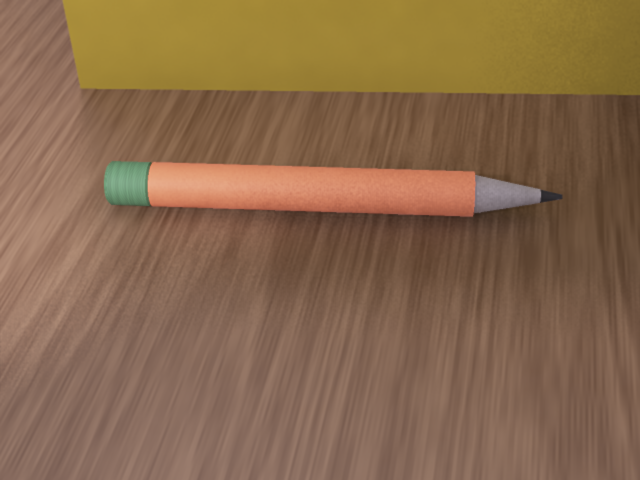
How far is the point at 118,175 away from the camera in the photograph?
32.8cm

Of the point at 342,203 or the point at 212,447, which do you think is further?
the point at 342,203

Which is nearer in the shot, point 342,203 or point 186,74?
point 342,203

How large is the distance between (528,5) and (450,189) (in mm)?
83

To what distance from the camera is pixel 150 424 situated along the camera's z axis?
0.268 m

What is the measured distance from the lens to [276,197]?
324 millimetres

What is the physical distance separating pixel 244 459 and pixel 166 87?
17.7cm

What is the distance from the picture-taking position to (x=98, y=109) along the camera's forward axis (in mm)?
381

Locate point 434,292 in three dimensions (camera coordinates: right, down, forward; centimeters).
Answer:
(3.4, 1.5, 30.3)

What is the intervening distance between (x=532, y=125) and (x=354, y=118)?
64 millimetres

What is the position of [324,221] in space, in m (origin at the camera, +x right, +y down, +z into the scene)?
(0.001, -0.006, 0.329)

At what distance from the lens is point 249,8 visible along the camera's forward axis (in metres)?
0.366

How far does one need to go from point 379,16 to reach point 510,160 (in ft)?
0.228

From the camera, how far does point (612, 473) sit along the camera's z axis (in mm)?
253

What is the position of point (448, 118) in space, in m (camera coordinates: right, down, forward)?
(0.046, -0.044, 0.371)

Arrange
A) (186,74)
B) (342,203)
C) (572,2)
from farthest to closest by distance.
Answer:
(186,74) > (572,2) > (342,203)

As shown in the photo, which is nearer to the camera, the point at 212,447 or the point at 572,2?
the point at 212,447

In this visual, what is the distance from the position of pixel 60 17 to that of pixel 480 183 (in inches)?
8.27

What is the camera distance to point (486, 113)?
0.373 m

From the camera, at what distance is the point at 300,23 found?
0.368 metres

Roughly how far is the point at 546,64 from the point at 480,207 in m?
0.081

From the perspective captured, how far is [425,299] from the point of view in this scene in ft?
0.987

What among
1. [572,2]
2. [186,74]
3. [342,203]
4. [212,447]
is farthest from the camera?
[186,74]
